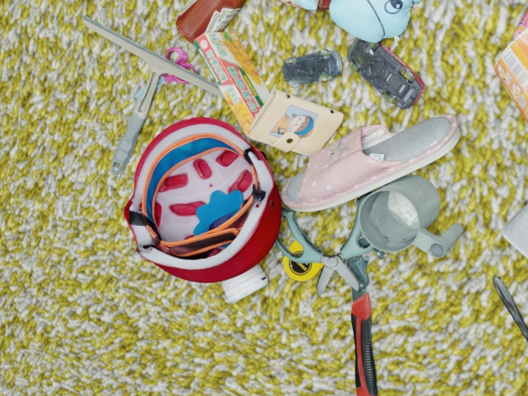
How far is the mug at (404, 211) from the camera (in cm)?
99.1
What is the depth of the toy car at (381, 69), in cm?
99.9
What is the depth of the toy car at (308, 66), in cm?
104.7
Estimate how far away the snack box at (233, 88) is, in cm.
107.2
